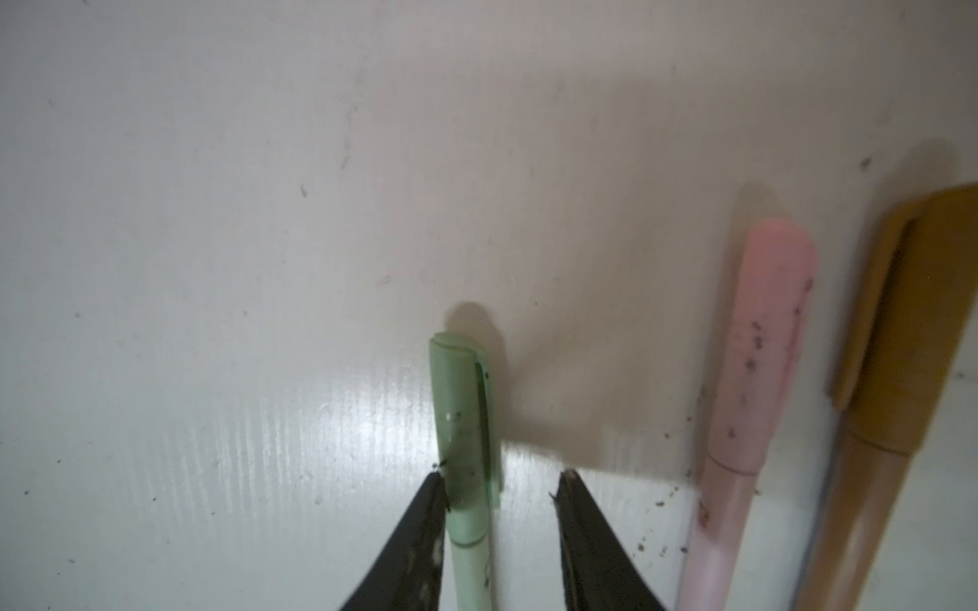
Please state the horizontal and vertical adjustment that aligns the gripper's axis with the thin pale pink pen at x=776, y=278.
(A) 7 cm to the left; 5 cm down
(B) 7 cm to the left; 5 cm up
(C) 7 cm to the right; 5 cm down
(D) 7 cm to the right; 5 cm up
D

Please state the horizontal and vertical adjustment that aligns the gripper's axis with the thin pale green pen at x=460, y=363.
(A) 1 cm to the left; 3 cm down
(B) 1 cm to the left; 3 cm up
B

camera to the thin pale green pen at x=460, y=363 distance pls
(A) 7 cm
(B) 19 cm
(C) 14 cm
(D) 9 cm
D

